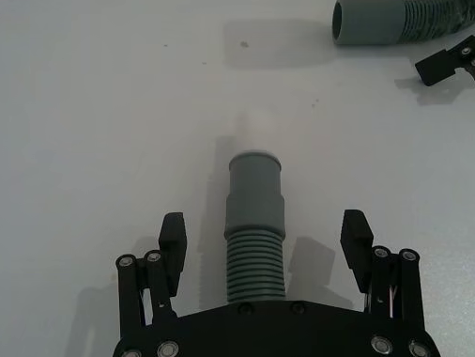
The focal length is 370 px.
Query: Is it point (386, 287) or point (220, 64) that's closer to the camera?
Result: Point (386, 287)
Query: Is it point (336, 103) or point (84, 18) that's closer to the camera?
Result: Point (336, 103)
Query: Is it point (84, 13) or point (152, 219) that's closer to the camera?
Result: Point (152, 219)
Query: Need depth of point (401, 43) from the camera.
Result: About 25.8 cm
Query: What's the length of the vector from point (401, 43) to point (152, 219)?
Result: About 21.0 cm
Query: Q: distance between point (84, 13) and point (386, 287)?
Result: About 29.7 cm
